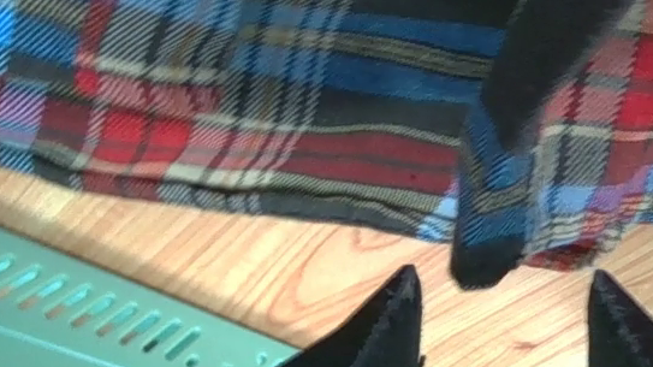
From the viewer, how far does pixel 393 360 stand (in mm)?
110

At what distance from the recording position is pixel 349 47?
17.4 cm

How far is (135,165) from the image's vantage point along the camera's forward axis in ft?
0.644

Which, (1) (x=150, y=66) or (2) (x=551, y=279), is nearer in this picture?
(1) (x=150, y=66)

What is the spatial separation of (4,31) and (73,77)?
1.5cm

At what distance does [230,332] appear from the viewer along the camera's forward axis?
0.779 feet

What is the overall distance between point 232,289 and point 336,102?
0.247ft

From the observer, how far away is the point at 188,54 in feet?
0.573

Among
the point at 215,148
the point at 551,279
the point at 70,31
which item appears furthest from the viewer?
the point at 551,279

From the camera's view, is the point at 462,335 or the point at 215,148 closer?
the point at 215,148

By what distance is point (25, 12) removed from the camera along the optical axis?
0.169 m

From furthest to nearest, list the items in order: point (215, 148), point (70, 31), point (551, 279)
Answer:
point (551, 279), point (215, 148), point (70, 31)

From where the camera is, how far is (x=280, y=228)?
216 millimetres

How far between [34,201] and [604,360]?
0.146 meters

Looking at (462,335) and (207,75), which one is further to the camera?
(462,335)

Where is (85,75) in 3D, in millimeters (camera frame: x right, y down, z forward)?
(-49, -23, 179)

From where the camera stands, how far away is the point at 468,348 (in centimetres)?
26.2

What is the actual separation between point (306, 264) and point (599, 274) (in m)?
0.099

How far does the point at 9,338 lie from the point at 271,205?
6.5 cm

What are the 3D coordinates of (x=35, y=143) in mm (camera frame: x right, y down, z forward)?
(-62, -9, 192)

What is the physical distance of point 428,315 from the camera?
0.809 ft

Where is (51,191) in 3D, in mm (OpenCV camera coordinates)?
(-63, 2, 205)
